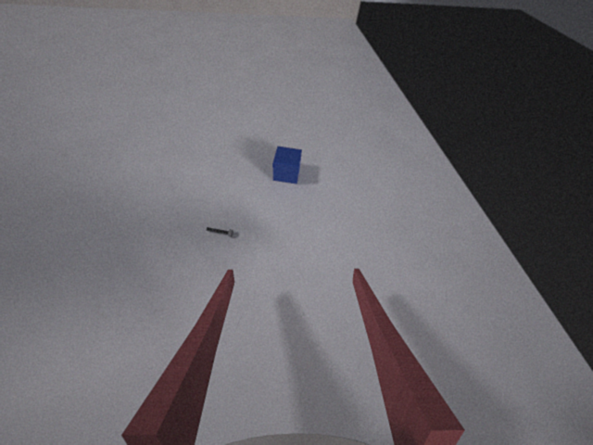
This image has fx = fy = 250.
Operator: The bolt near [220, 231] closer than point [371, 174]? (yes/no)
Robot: Yes
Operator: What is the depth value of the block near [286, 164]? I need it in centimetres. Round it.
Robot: 27 centimetres
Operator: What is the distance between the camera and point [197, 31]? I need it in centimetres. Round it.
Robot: 50 centimetres
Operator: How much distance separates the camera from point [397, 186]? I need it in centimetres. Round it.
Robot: 30 centimetres
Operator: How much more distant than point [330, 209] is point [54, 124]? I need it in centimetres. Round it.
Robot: 4 centimetres
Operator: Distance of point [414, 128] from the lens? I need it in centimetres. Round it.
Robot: 37 centimetres
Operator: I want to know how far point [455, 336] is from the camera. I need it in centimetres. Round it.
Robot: 21 centimetres
